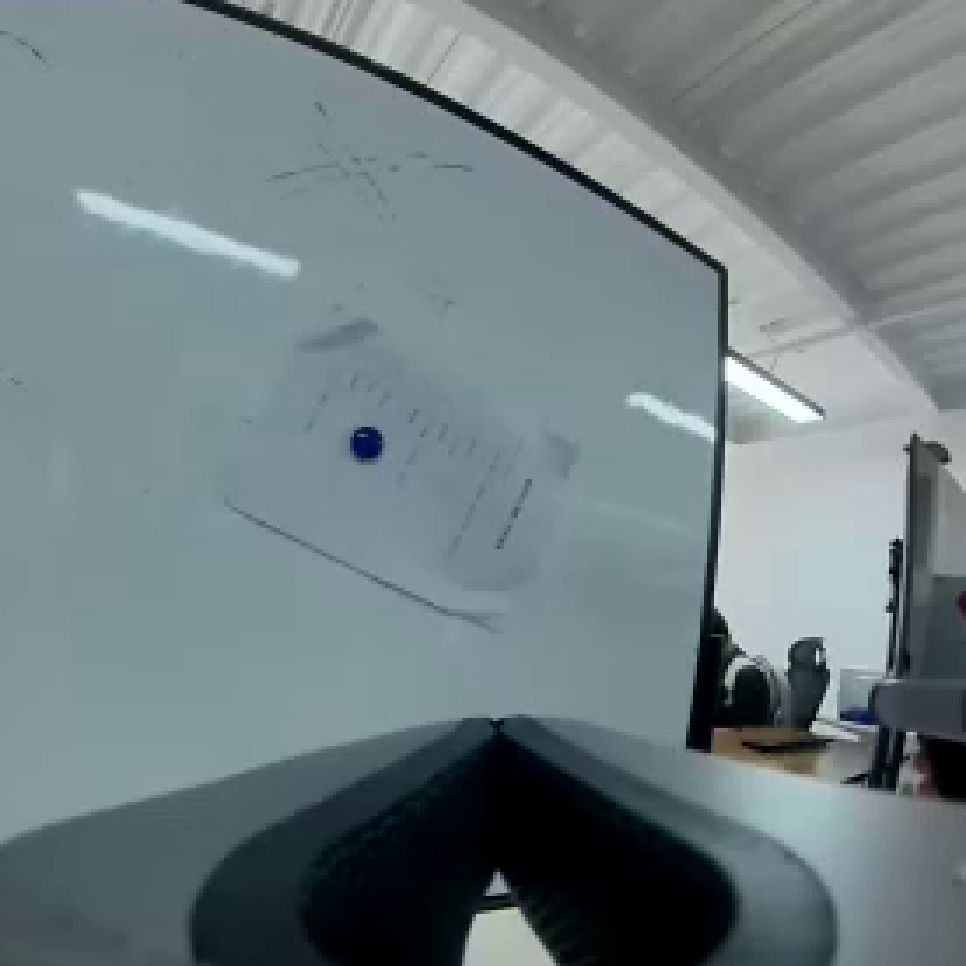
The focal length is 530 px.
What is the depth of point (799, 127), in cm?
140.0
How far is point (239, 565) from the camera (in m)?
0.416
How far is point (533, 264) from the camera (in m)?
0.598
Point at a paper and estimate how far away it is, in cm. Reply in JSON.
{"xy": [379, 467], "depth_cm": 48.4}
